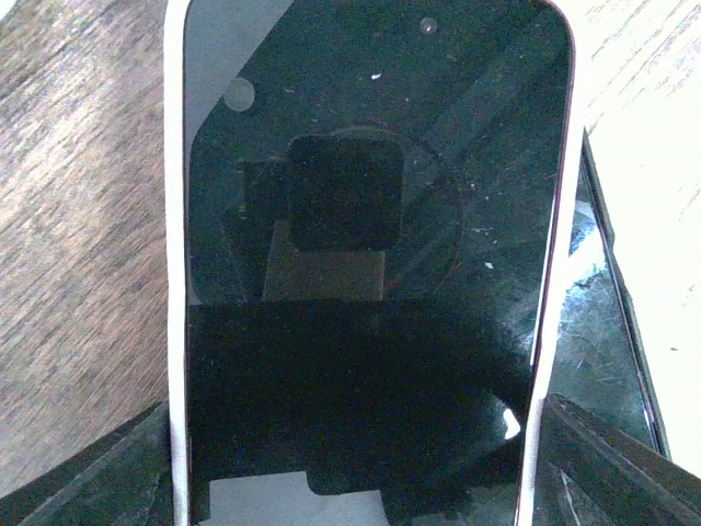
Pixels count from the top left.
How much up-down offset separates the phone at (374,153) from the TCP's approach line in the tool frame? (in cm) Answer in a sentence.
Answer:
The phone is 5.8 cm up.
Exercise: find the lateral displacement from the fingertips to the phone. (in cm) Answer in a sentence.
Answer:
My estimate is 0.3 cm right.
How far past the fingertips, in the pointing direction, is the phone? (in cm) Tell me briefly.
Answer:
About 0.6 cm, forward only.
